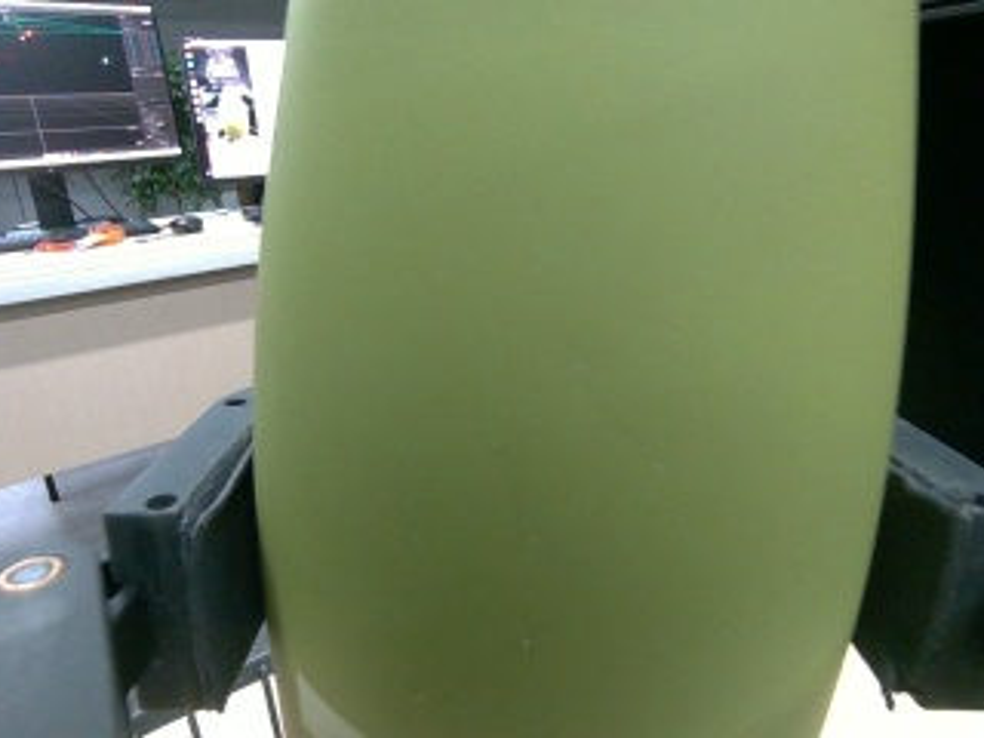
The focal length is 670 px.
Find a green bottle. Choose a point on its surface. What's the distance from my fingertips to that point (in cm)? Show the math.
Where the fingertips would meet: pixel (535, 413), depth: about 11.4 cm
Green bottle: pixel (591, 189), depth: about 5.0 cm
Forward = object depth - fingertip depth = 5.0 - 11.4 = -6.4 cm
Right of the fingertips: about -0.1 cm
Down from the fingertips: about -2.1 cm
Distance = sqrt(forward^2 + right^2 + down^2) = sqrt((-6.4)^2 + (-0.1)^2 + (-2.1)^2) = 6.7 cm
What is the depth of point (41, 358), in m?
1.25
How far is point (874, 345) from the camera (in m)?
0.06
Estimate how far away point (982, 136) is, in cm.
87.2
